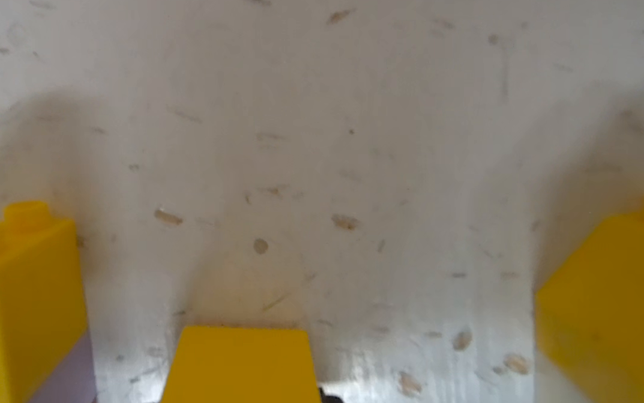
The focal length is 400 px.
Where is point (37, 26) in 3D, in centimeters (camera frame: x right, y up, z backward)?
(-6.7, 3.9, -8.3)

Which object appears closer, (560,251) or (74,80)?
(74,80)

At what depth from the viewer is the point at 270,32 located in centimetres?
9.2

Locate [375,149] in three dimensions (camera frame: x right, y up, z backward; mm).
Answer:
(12, 12, -101)

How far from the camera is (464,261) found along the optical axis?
0.110 metres

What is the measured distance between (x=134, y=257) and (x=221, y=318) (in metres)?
0.028

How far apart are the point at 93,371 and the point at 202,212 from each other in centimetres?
5.3

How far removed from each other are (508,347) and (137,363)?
3.85 inches

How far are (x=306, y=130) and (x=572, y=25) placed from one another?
0.199ft

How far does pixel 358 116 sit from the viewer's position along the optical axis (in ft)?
0.325

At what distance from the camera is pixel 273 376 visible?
8.5 cm

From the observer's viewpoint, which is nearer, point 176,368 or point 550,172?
point 176,368

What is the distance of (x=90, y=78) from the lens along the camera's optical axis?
0.087 metres

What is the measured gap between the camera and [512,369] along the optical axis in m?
0.118

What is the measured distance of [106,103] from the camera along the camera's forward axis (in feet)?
0.291

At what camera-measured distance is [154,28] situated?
0.088 m

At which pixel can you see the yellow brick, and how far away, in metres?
(241,378), 0.083 metres
